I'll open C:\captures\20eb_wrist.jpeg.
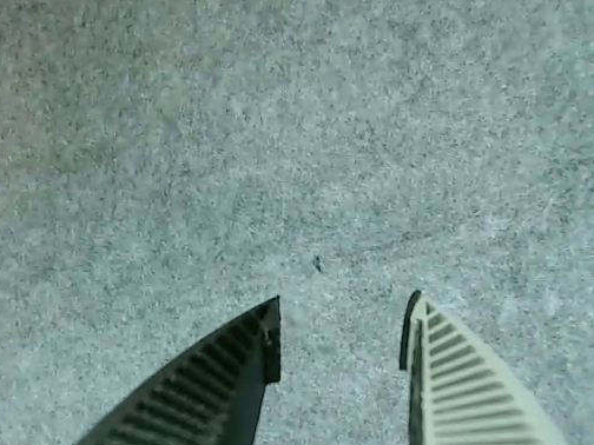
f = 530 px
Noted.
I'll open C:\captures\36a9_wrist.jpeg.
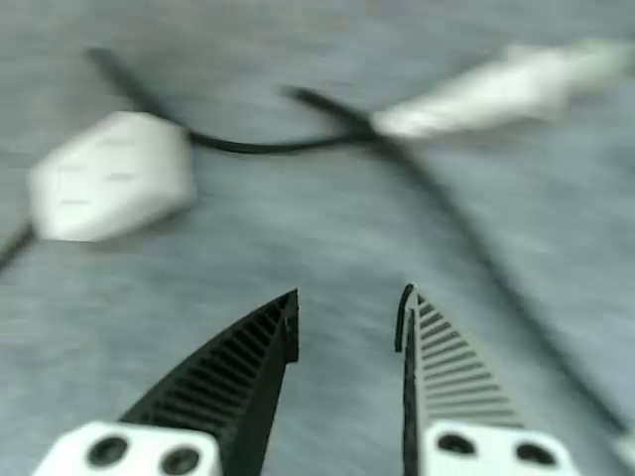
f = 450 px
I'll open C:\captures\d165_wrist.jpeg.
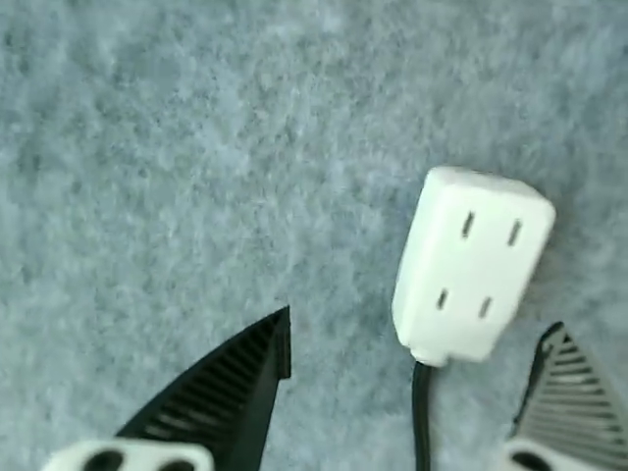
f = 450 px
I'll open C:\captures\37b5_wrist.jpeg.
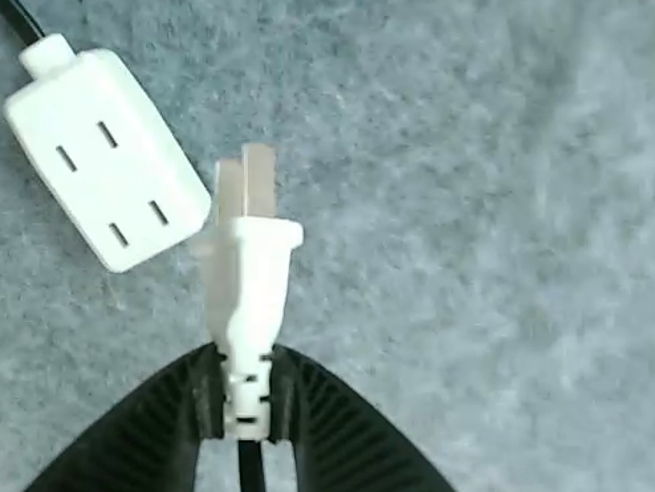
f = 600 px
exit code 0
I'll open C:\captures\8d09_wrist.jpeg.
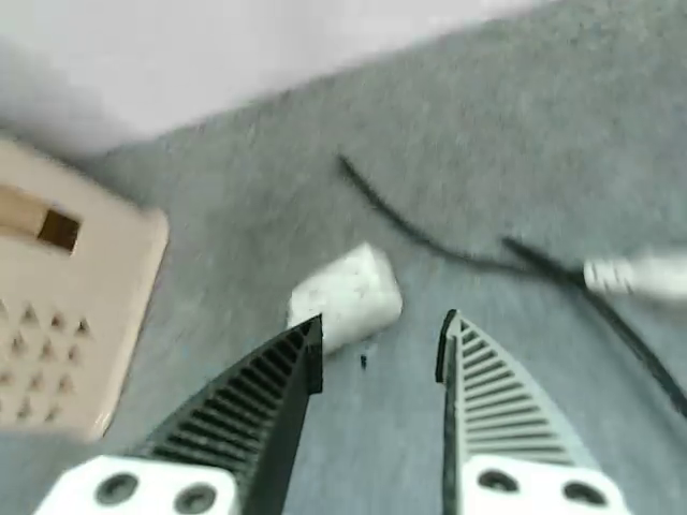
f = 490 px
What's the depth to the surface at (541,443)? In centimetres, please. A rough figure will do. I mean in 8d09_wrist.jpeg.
around 8 cm
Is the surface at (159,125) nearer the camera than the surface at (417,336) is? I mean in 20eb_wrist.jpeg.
no
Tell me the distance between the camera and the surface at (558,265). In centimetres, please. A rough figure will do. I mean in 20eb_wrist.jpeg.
around 20 cm
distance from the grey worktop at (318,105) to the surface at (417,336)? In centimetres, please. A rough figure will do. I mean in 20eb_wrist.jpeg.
around 13 cm
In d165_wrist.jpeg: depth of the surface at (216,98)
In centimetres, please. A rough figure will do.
around 13 cm
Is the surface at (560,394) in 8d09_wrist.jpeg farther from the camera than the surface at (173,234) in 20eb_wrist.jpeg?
no
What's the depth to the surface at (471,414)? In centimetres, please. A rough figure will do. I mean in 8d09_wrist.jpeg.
around 9 cm
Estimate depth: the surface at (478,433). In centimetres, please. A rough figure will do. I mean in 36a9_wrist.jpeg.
around 7 cm
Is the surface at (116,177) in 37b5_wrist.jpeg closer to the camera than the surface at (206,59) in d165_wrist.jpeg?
no
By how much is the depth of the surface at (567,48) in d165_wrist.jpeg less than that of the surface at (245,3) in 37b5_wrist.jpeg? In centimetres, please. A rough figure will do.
4 cm
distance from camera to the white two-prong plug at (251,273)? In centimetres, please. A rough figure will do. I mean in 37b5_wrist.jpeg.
around 12 cm
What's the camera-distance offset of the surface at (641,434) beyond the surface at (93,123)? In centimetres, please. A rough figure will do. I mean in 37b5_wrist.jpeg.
around 7 cm
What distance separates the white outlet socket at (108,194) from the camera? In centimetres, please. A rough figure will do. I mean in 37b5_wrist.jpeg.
around 15 cm
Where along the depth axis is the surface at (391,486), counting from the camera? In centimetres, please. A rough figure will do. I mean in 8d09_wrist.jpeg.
around 19 cm
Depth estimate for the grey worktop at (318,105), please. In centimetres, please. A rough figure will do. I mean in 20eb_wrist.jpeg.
around 22 cm
